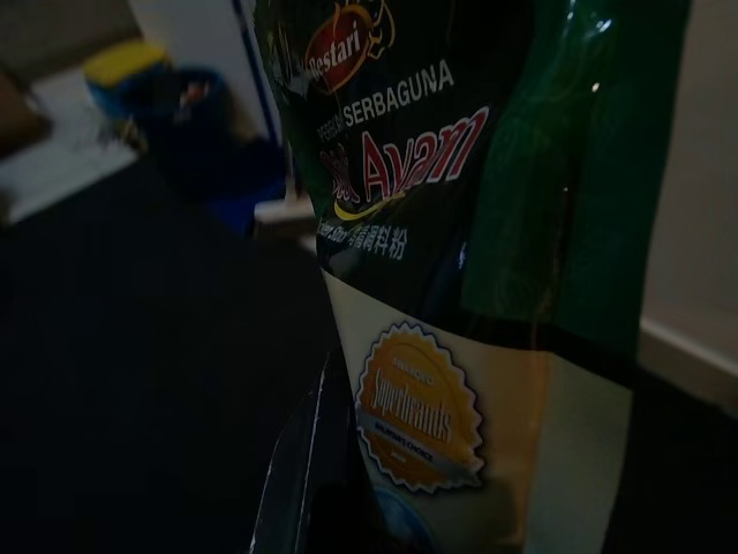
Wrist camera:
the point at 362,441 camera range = 69 mm.
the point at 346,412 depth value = 75 mm.
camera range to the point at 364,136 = 71 mm.
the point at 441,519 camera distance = 63 mm.
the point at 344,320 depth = 70 mm.
